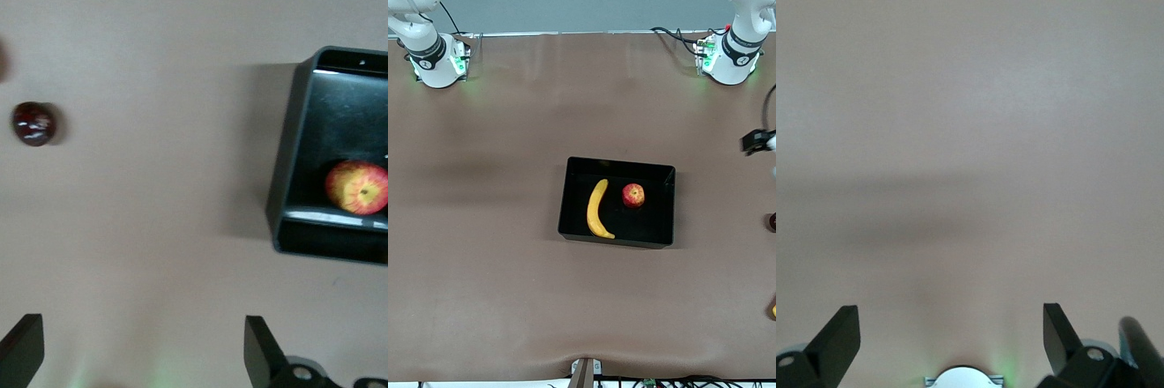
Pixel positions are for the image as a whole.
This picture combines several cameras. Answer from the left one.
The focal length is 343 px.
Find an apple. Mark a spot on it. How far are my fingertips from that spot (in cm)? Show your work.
Where the fingertips would meet: at (143, 333), depth ≈ 16.4 cm
Apple: at (359, 186), depth ≈ 42.7 cm
Forward = object depth − fingertip depth = 42.7 − 16.4 = 26.3 cm
Right of the fingertips ≈ 25.6 cm
Down from the fingertips ≈ -8.4 cm
Distance = √(forward² + right² + down²) = √(26.3² + 25.6² + (-8.4)²) = 37.7 cm
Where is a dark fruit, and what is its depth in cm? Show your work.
Pixel: (33, 124)
Edges: (30, 102), (37, 145)
Size in the image = √((37 − 30)² + (145 − 102)²) = 44 px
Real size ≈ 5.7 cm
Depth = focal length × real size ÷ size in the image = 343 × 5.7 ÷ 44 = 44.4 cm
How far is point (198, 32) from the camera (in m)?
0.45
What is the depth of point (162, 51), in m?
0.46
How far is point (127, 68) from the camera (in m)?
0.47
